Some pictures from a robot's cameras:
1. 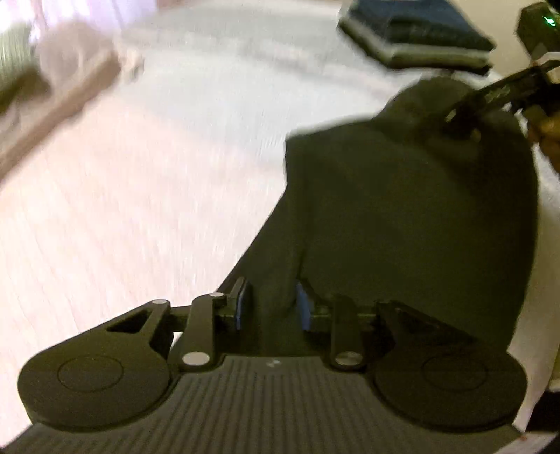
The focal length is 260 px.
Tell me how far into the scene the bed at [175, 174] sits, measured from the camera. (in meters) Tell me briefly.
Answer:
0.253 m from the camera.
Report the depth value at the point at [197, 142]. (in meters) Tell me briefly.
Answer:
Maybe 0.279 m.
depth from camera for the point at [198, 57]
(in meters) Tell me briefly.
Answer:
0.435 m or so.
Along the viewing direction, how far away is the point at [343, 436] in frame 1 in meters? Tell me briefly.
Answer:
Roughly 0.035 m.
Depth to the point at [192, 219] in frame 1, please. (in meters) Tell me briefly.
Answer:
The depth is 0.220 m.
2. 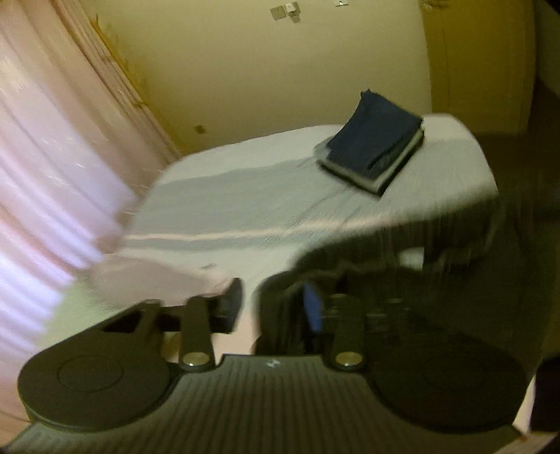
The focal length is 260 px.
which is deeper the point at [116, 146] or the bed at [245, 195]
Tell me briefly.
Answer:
The point at [116, 146] is farther.
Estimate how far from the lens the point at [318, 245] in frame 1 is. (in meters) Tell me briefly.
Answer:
It's about 0.171 m away.
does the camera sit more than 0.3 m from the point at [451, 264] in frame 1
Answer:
nope
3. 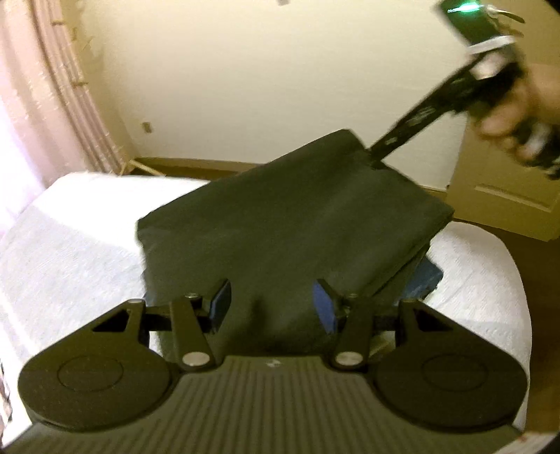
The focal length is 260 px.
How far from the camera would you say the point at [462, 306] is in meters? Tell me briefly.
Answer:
Approximately 0.277 m.
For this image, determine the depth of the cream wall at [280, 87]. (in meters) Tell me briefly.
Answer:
Maybe 1.103 m.
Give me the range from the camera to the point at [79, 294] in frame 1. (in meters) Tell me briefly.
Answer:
About 0.183 m.
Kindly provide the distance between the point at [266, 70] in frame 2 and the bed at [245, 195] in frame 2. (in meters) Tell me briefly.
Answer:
About 1.079 m.
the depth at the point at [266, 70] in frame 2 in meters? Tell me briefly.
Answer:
I'd say 1.466 m.
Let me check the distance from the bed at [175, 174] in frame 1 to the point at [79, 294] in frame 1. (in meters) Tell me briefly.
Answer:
Close to 0.155 m.
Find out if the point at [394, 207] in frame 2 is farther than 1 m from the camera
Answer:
nope
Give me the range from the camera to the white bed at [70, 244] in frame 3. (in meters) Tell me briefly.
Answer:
The white bed at [70, 244] in frame 3 sits about 0.500 m away.
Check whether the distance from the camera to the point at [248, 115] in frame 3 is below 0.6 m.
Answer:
nope
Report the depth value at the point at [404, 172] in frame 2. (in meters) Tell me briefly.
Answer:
Around 0.631 m.
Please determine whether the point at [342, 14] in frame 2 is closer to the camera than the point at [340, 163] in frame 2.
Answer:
nope
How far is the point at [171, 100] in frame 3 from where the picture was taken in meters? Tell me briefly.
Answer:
1.368 m, roughly.
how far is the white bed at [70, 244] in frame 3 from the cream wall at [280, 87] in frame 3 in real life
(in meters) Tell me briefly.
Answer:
Somewhere around 1.064 m.
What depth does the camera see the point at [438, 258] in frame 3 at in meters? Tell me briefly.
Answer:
About 0.336 m from the camera.
